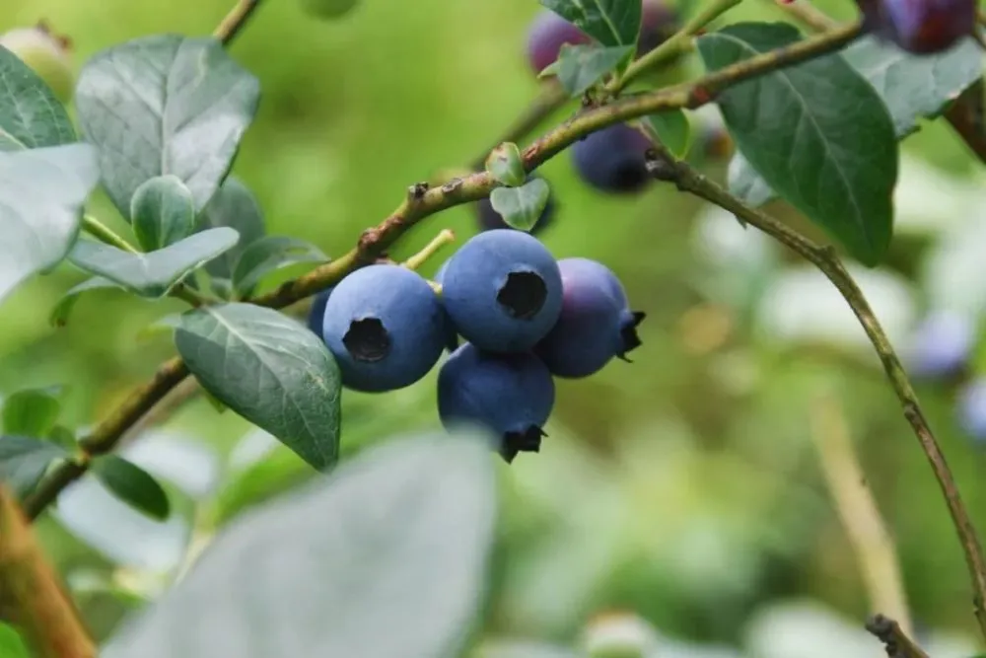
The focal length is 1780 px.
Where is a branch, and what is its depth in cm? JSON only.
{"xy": [440, 201], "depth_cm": 20.4}
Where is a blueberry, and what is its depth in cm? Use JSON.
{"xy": [384, 328], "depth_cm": 21.2}
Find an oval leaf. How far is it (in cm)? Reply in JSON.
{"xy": [812, 135], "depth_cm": 20.6}
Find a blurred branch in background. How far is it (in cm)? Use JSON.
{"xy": [858, 511], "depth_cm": 43.1}
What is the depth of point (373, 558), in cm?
14.1
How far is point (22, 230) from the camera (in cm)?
17.0
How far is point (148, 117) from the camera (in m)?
0.224
